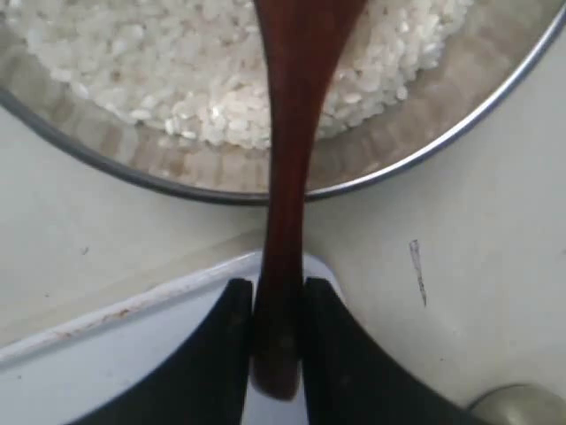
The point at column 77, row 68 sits 0.10 m from the camera.
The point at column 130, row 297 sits 0.18 m from the camera.
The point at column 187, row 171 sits 0.11 m from the camera.
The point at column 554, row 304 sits 0.23 m from the camera.
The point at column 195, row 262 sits 0.18 m from the camera.
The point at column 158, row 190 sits 0.10 m from the camera.
